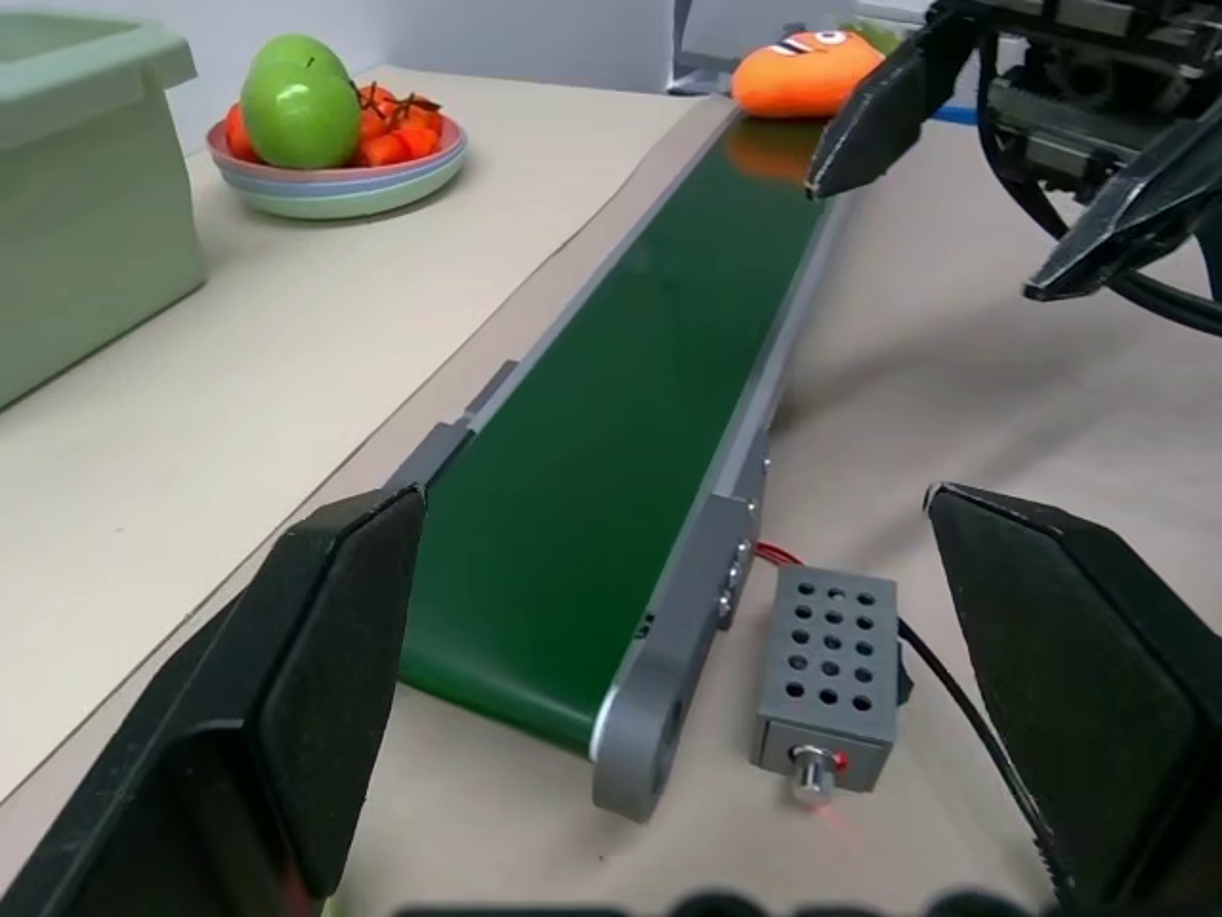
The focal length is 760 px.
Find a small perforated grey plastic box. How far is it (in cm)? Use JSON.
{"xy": [829, 698], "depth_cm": 22.2}
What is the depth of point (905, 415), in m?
0.348
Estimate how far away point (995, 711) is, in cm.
8.7
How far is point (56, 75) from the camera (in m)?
0.326
